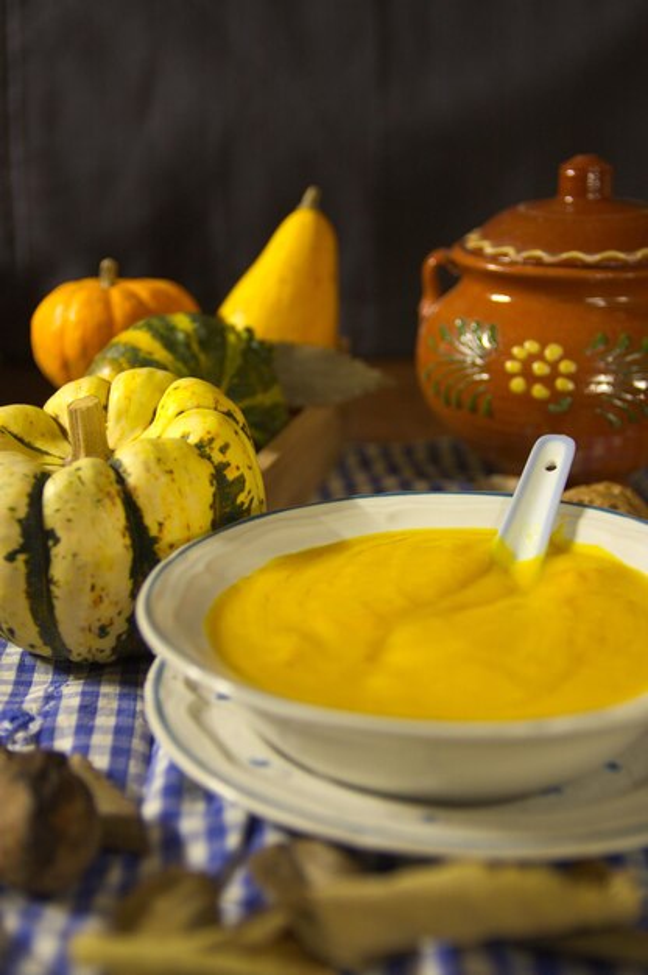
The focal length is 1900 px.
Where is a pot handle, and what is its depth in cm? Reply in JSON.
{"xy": [432, 278], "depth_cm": 98.5}
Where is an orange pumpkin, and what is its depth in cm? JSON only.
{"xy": [95, 316], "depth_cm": 98.9}
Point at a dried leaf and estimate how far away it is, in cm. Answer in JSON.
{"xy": [323, 376], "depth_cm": 98.1}
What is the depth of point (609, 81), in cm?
116.3
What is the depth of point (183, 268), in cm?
120.4
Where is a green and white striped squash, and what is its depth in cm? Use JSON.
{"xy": [204, 362], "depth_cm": 90.1}
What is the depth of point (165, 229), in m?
1.194
